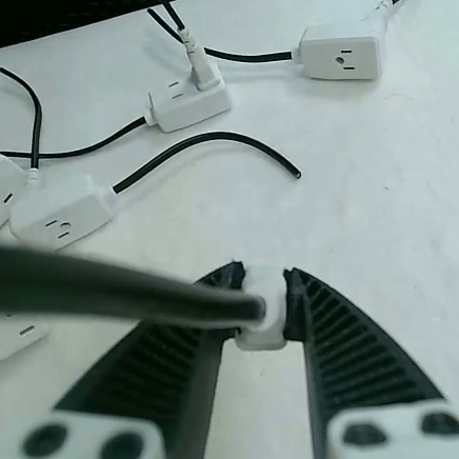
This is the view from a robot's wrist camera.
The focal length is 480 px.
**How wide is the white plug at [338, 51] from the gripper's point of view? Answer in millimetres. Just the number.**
30

